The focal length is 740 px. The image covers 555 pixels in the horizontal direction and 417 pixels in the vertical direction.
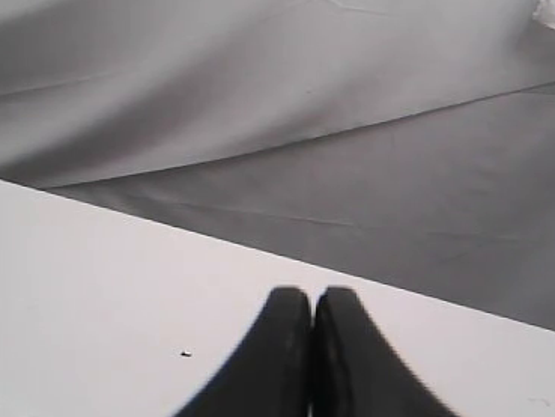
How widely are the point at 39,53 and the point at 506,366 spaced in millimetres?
1081

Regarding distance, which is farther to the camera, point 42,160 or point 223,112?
point 42,160

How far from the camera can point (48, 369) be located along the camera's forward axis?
0.540m

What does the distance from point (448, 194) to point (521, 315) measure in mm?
235

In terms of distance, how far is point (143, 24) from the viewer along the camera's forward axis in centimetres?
130.4

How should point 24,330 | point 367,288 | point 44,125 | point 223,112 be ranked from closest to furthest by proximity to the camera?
point 24,330 < point 367,288 < point 223,112 < point 44,125

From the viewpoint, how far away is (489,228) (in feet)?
4.003

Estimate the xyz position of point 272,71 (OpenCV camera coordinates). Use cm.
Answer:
(-0.8, -23.5, 126.4)

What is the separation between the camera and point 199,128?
1350mm

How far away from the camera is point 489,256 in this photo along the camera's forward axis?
48.56 inches

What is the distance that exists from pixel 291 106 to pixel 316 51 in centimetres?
10.5

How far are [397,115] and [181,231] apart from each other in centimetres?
53.8

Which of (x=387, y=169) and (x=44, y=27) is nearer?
(x=387, y=169)

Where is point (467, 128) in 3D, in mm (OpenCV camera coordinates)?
(307, -129, 1186)

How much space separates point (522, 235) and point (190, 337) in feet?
2.514

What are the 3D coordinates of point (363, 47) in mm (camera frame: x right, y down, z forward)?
(140, -264, 1199)

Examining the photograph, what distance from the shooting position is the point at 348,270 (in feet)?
4.360

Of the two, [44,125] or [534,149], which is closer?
[534,149]

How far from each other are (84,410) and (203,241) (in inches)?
12.07

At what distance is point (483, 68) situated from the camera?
1.144 m

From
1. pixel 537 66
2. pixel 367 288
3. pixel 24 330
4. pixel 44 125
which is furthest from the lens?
pixel 44 125

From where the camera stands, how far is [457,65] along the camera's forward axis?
45.54 inches

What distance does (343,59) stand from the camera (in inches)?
47.86
